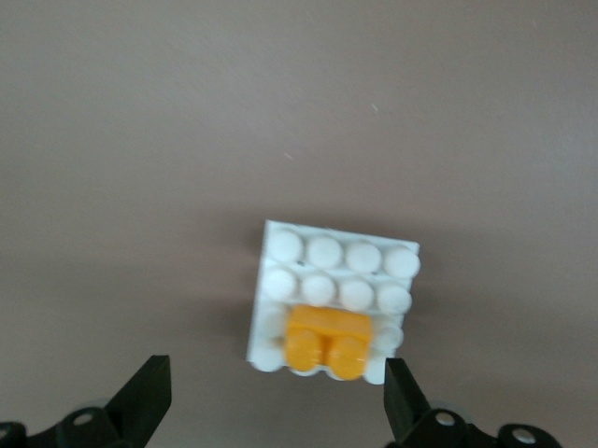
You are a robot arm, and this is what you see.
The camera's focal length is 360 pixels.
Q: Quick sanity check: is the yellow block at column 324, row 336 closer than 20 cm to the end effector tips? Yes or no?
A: Yes
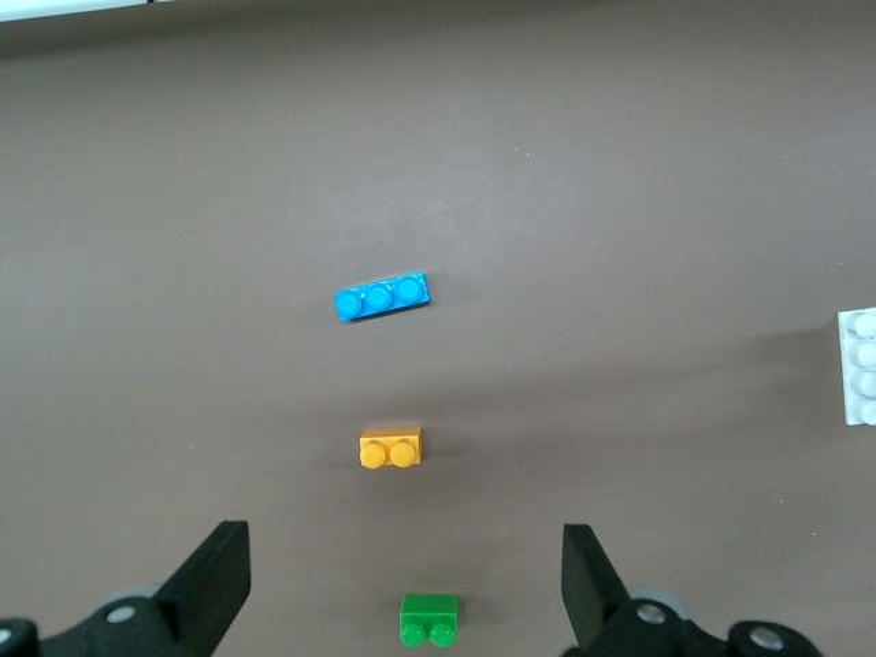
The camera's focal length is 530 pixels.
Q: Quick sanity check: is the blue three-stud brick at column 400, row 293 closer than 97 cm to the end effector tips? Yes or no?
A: Yes
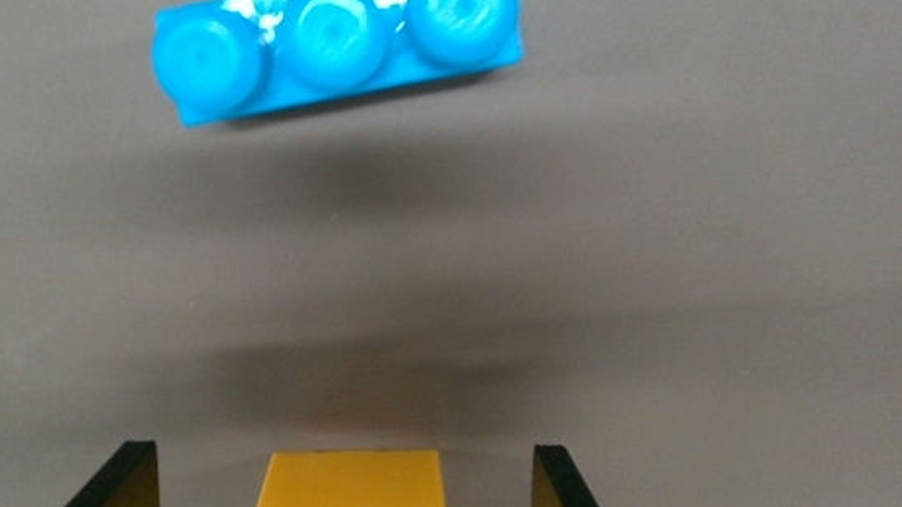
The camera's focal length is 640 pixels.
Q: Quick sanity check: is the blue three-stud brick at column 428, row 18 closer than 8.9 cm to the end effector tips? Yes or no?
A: No
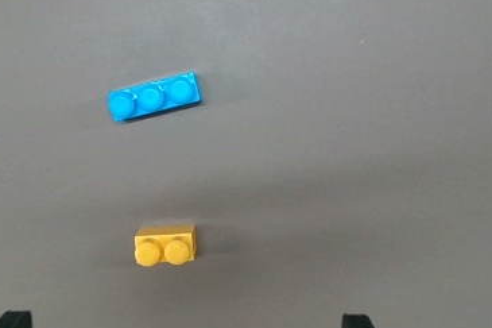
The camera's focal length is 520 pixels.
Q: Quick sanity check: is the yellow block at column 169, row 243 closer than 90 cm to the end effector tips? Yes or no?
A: Yes
